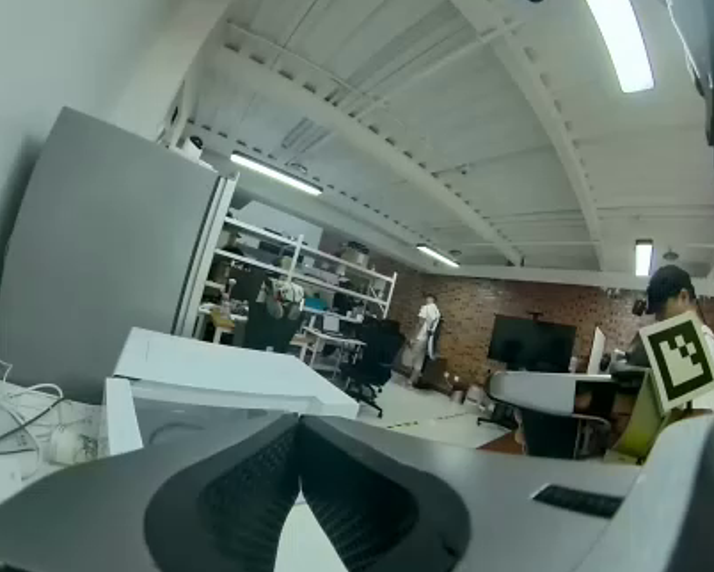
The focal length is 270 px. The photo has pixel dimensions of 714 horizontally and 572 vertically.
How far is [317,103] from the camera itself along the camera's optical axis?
6.907 ft

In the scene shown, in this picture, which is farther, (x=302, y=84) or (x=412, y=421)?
(x=412, y=421)

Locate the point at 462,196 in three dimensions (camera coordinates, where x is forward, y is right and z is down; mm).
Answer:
(3393, 1406, -1153)

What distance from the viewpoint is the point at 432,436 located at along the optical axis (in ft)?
9.938

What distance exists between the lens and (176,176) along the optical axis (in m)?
0.611

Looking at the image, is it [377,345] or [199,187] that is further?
[377,345]

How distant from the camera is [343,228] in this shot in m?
4.805

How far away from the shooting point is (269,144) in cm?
309.6

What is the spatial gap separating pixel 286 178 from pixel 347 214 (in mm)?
1926

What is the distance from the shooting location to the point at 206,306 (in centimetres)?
268.5

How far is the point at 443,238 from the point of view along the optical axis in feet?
17.146

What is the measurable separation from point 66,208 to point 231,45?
2.095m

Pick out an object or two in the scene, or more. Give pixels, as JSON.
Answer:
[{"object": "white ribbed ceiling", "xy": [359, 16]}, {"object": "brick wall", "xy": [459, 306]}]

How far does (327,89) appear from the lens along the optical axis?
2.016 metres

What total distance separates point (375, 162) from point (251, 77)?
1724 millimetres

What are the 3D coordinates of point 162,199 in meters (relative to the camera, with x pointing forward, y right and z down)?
(0.593, -0.527, -0.239)

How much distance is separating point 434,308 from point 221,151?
4627mm

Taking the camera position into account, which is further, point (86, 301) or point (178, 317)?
point (178, 317)
